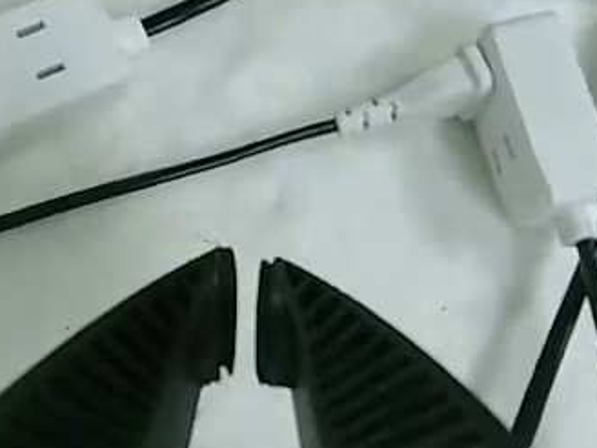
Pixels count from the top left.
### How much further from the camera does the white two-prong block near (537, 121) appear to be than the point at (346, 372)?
96 mm

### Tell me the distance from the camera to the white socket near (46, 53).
198 mm

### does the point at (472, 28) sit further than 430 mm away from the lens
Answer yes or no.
No

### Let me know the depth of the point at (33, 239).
198 mm

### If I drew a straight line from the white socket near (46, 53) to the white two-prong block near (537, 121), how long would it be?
122 mm

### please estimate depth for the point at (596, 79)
230 mm

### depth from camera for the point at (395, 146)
216 mm

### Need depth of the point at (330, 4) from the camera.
222 mm

